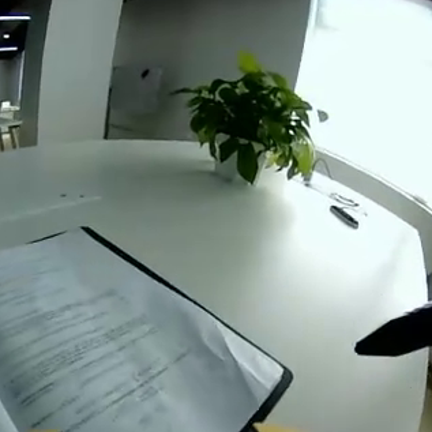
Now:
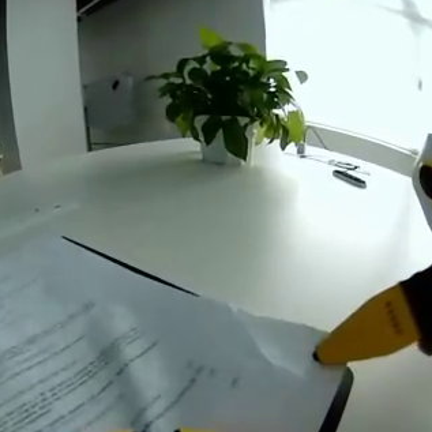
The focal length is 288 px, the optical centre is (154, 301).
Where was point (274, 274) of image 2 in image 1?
[252, 293]
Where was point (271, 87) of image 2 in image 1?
[292, 121]
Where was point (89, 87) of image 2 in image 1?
[118, 70]
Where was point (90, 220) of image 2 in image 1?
[111, 216]
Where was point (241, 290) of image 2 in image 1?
[224, 301]
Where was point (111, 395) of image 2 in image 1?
[125, 354]
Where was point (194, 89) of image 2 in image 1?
[221, 108]
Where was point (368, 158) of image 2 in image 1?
[371, 196]
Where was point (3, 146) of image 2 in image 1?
[23, 112]
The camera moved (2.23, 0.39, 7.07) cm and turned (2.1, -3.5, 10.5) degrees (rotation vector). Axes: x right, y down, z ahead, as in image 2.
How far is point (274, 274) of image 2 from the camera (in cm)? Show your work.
Match in image 1: (252, 293)
Lens distortion: too large to triangulate
Estimated depth ≈ 23.7 cm
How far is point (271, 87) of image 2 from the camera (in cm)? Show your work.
Match in image 1: (292, 121)
Lens distortion: too large to triangulate
Estimated depth ≈ 49.8 cm
